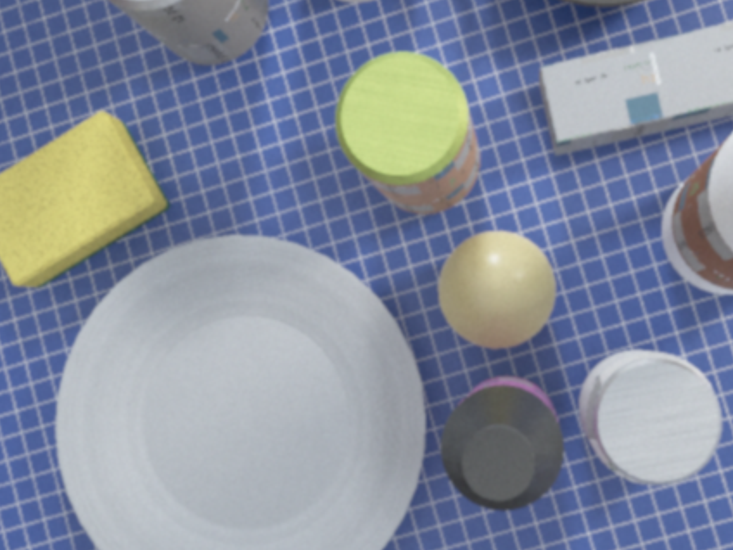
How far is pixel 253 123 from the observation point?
0.605 m

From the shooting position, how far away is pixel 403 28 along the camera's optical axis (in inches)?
23.33

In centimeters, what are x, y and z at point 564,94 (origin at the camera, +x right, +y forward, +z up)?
(11.2, 53.5, 10.3)

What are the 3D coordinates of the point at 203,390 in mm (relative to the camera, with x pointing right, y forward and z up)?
(-101, 595, -71)

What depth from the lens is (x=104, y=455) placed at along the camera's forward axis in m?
0.594

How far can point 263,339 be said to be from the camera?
23.26 inches

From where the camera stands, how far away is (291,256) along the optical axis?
0.576 m

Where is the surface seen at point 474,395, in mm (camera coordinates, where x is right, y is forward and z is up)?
(51, 445, -56)

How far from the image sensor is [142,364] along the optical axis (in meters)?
0.600

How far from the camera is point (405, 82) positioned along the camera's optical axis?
18.32 inches

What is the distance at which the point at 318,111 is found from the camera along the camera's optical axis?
59.8cm

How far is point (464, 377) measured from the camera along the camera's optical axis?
1.878ft
